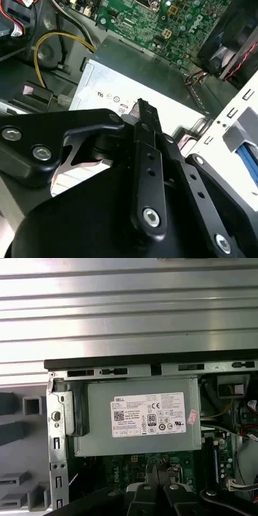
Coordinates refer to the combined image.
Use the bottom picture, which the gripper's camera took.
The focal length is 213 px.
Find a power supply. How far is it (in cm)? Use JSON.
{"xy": [138, 419], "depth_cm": 22.3}
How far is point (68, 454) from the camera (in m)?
0.213
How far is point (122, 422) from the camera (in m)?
0.222
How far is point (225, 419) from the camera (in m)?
0.370
